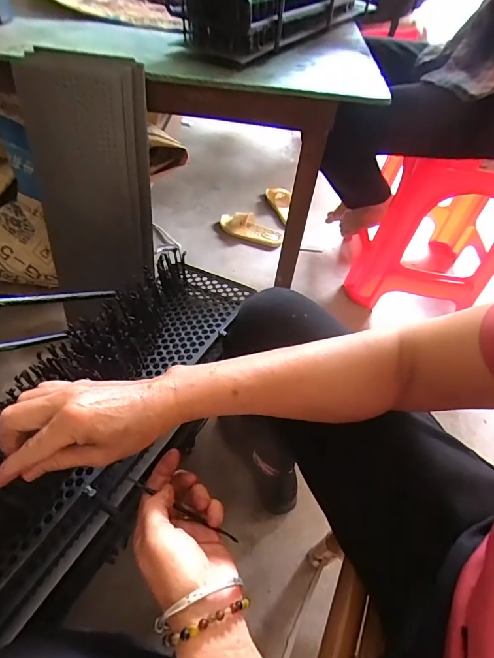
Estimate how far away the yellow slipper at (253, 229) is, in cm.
128.6
